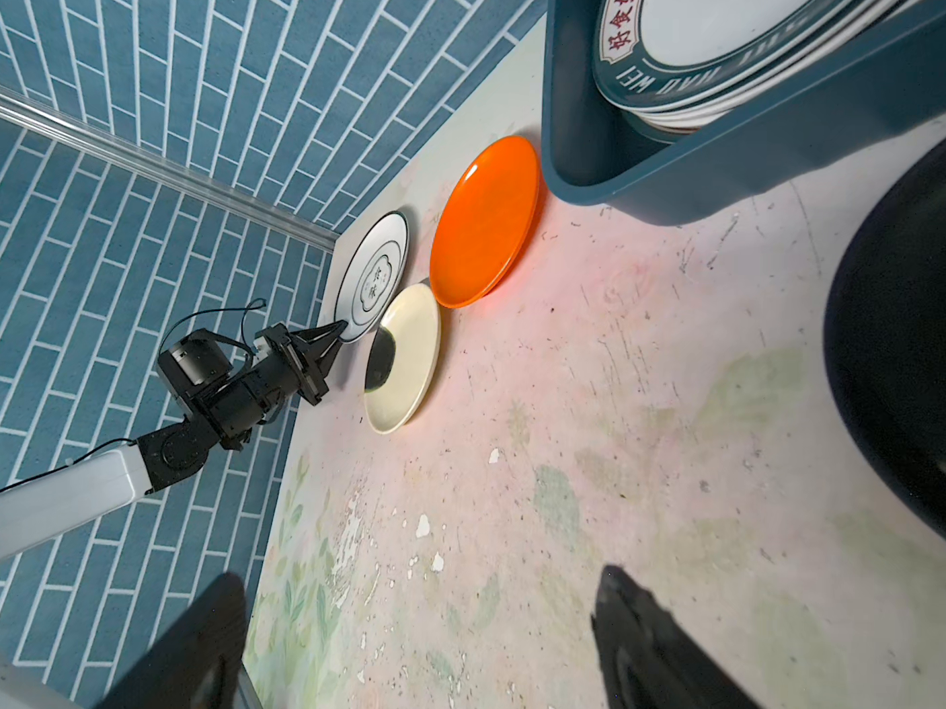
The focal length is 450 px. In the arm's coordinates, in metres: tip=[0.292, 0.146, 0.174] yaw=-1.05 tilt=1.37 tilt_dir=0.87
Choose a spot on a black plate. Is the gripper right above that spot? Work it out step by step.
Black plate: at (936, 309)
Going straight down, the gripper lands at: (800, 647)
Gap right in the image ≈ 0.088 m
Gap up in the image ≈ 0.077 m
Image right, in the arm's axes = (cos(yaw), sin(yaw)) = (cos(-1.05), sin(-1.05)) = (0.498, -0.867)
Image up, in the arm's axes = (-sin(yaw), cos(yaw)) = (0.867, 0.498)
Move = gap right × image right + gap up × image up = 0.088 × (0.498, -0.867) + 0.077 × (0.867, 0.498) = (0.111, -0.038) m
Target = tip + move = (0.292, 0.146) + (0.111, -0.038) = (0.403, 0.108) m
Length of the move = √(0.111² + (-0.038)²) = 0.117 m
Lined up (within 0.02 m)? 0.117 ≥ 0.02, so no
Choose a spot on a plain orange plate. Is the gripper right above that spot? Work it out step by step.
Plain orange plate: at (488, 217)
Going straight down, the gripper lands at: (800, 647)
Gap right in the image ≈ -0.089 m
Gap up in the image ≈ 0.323 m
Image right, in the arm's axes = (cos(yaw), sin(yaw)) = (cos(-1.05), sin(-1.05)) = (0.498, -0.867)
Image up, in the arm's axes = (-sin(yaw), cos(yaw)) = (0.867, 0.498)
Move = gap right × image right + gap up × image up = -0.089 × (0.498, -0.867) + 0.323 × (0.867, 0.498) = (0.236, 0.238) m
Target = tip + move = (0.292, 0.146) + (0.236, 0.238) = (0.528, 0.384) m
Length of the move = √(0.236² + 0.238²) = 0.335 m
Lined up (within 0.02 m)? 0.335 ≥ 0.02, so no
